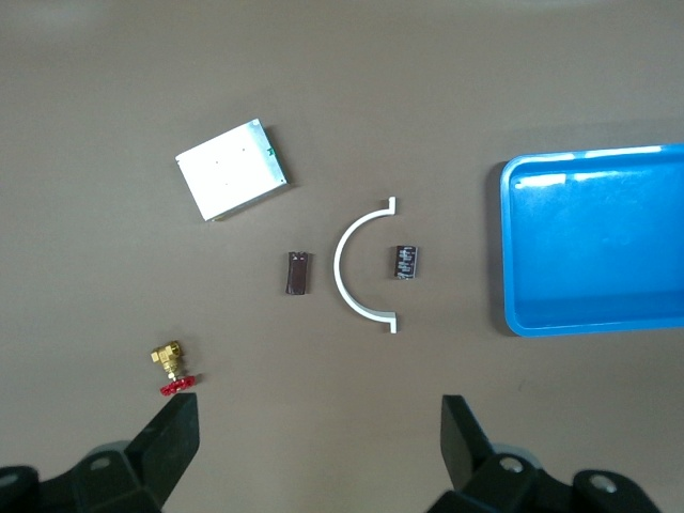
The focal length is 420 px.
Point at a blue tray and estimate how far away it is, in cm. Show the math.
Location: (592, 219)
Endpoints: (589, 150), (600, 331)
Size in the image = sqrt((600 - 589)^2 + (331 - 150)^2) = 181 px
Real size: about 26.0 cm
Depth = focal length * real size / size in the image = 420 * 26.0 / 181 = 60.3 cm
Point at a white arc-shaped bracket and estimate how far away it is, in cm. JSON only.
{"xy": [378, 315], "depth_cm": 61.3}
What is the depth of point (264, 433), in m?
0.656
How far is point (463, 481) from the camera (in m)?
0.120
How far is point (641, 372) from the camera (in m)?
0.639
